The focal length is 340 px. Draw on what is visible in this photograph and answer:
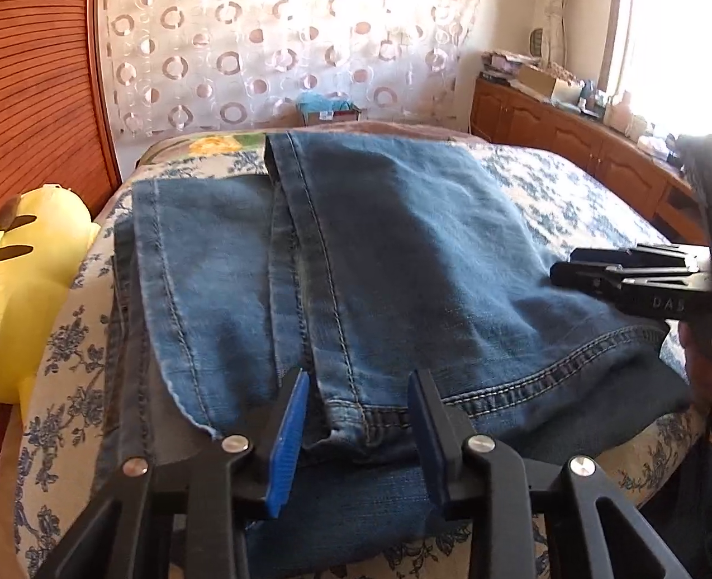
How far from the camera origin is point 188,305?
145 millimetres

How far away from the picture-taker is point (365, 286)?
0.159 meters

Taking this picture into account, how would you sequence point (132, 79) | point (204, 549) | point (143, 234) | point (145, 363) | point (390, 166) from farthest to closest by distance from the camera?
point (132, 79), point (390, 166), point (143, 234), point (145, 363), point (204, 549)

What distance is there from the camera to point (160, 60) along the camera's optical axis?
139.4 centimetres

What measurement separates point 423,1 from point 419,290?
7.226 ft

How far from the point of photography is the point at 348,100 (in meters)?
1.859

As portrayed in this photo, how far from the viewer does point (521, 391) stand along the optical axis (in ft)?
0.415

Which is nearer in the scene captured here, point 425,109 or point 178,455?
point 178,455

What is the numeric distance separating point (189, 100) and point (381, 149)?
78.09 inches

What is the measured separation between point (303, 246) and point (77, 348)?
0.167 m

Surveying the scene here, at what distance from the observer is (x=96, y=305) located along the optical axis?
197 millimetres

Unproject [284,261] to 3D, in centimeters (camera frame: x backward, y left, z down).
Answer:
(-17.1, 3.6, -1.4)

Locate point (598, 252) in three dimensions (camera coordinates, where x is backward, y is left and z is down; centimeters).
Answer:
(-22.7, -19.5, -3.0)

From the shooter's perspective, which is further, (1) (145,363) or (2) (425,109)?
(2) (425,109)

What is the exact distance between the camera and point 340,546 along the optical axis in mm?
99

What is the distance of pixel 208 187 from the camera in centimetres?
18.3

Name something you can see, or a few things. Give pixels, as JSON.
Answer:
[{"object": "bright window", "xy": [711, 47]}]

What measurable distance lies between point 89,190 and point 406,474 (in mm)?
1167
